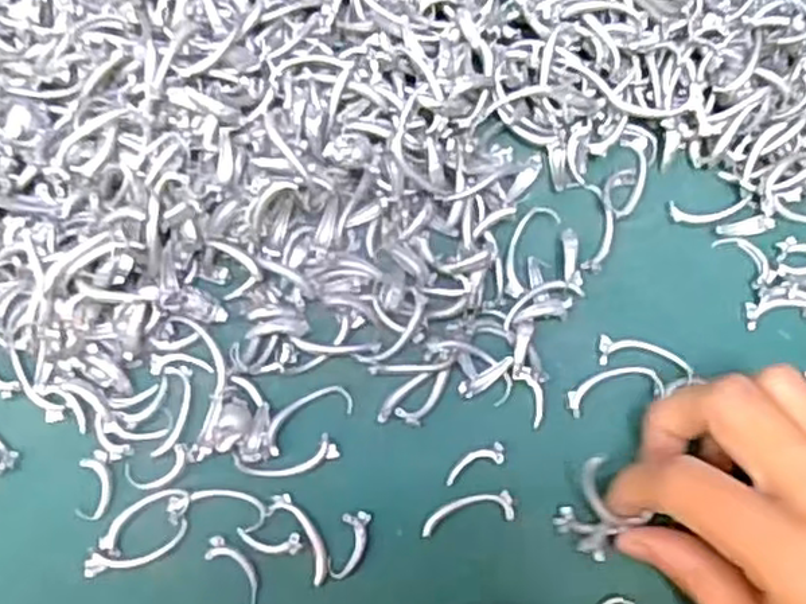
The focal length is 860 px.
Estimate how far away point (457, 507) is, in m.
0.269
